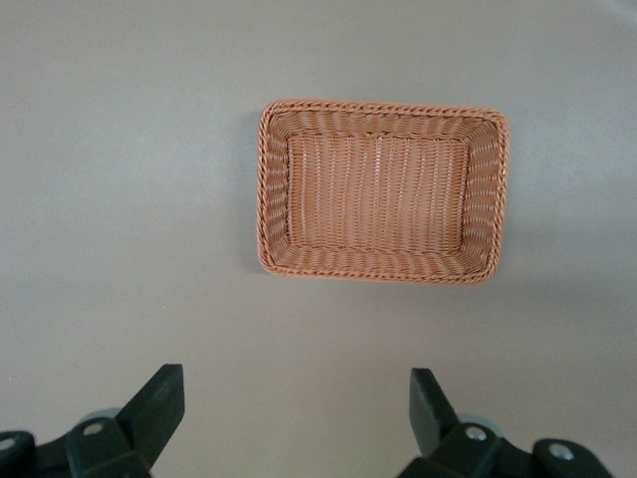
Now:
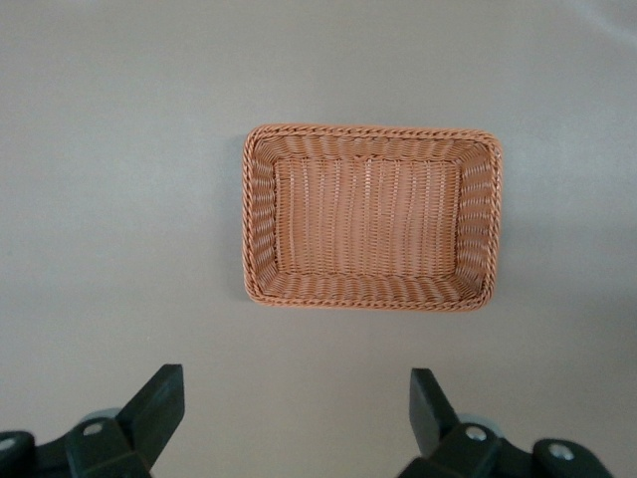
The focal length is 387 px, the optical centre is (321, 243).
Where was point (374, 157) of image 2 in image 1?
[385, 135]
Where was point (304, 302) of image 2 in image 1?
[314, 272]
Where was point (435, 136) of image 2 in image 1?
[445, 114]
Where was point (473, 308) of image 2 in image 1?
[477, 281]
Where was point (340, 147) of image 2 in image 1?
[352, 124]
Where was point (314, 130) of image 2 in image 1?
[327, 106]
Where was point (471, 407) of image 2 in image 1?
[472, 379]
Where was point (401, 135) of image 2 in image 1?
[412, 112]
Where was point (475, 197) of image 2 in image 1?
[482, 175]
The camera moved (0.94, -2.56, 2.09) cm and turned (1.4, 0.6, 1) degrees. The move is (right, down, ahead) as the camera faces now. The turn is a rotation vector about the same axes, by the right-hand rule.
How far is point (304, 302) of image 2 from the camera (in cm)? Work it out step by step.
Match in image 1: (314, 272)
Lens distortion: small
Without the rotation = (314, 272) rotated by (-1.4, -0.6, -1) degrees = (311, 282)
Disparity in y = 282 - 302 = -20 px
Pixels from centre = 282 - 243 = 39 px
Depth = (focal length * move down - pixels from centre * move ahead) / disparity = (387 * (-2.56) - 39 * 2.09) / (-20) = (-990.72 - 81.51) / (-20) = -1072.23 / (-20) = 53.6 cm
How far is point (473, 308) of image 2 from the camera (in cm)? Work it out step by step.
Match in image 1: (477, 281)
Lens distortion: small
Without the rotation = (477, 281) rotated by (-1.4, -0.6, -1) degrees = (473, 288)
Disparity in y = 288 - 308 = -20 px
Pixels from centre = 288 - 243 = 45 px
Depth = (focal length * move down - pixels from centre * move ahead) / disparity = (387 * (-2.56) - 45 * 2.09) / (-20) = (-990.72 - 94.05) / (-20) = -1084.77 / (-20) = 54.2 cm
